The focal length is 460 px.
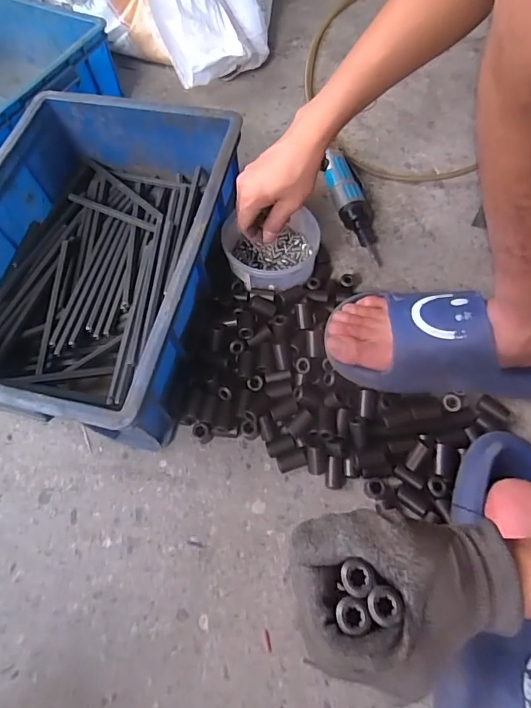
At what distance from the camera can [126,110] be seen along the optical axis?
0.556 metres

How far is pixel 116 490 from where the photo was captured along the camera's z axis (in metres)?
0.538

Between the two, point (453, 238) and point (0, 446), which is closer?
point (0, 446)

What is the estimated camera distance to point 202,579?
1.678 feet

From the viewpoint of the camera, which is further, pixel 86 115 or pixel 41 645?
pixel 86 115

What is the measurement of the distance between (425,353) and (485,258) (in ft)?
0.715

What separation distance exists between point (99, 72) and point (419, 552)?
2.519 ft

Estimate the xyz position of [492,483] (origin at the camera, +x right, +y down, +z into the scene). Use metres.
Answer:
(0.211, 0.111, 0.483)

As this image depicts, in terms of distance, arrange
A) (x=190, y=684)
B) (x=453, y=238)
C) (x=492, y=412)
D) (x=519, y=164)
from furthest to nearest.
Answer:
(x=453, y=238) > (x=492, y=412) > (x=190, y=684) > (x=519, y=164)

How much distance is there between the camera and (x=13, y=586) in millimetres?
515

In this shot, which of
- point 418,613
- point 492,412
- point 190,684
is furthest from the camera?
point 492,412

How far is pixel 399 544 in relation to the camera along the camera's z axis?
0.984ft

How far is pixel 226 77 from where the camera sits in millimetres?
740

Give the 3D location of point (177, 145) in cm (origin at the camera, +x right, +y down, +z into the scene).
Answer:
(-12.5, -30.0, 60.0)

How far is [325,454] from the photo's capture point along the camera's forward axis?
52.5 cm

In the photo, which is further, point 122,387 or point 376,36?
point 122,387

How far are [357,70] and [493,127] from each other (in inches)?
9.35

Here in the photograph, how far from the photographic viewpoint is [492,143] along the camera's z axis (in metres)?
0.236

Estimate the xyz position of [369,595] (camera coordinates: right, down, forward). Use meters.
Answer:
(0.056, 0.125, 0.291)

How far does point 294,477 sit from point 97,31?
688 millimetres

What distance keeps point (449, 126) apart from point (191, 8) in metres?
0.475

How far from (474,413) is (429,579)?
0.290 meters

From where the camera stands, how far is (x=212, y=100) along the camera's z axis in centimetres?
73.1
